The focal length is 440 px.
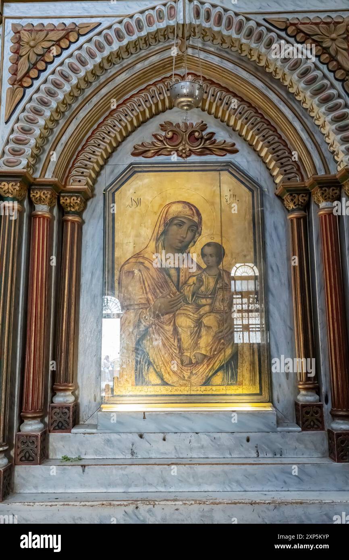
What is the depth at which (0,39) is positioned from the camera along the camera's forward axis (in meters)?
5.07

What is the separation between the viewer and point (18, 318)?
4656mm

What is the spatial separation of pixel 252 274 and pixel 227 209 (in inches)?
33.5

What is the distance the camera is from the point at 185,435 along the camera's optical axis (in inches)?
185

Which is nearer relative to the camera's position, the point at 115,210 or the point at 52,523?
the point at 52,523

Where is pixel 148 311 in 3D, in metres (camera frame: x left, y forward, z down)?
(0.30, 5.20, 0.37)

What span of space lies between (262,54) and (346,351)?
134 inches

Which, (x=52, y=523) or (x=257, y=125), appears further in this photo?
(x=257, y=125)

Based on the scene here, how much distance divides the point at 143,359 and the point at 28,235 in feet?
6.23

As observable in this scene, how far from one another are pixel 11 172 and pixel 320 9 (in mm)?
3892

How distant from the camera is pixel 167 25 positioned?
5078 millimetres

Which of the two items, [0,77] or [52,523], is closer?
[52,523]

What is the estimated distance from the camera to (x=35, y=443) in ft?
14.7

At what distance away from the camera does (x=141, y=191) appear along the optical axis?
543 cm

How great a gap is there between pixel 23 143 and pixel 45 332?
207cm

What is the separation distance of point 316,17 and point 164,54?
1.76 meters

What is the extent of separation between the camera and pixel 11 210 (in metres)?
4.69

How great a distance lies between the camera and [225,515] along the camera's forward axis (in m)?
4.10

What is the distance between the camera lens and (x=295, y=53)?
195 inches

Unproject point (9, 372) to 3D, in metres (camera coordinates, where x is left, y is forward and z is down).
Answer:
(1.66, 4.47, 0.93)

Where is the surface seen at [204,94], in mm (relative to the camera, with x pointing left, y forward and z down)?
(-368, 5375, -2243)
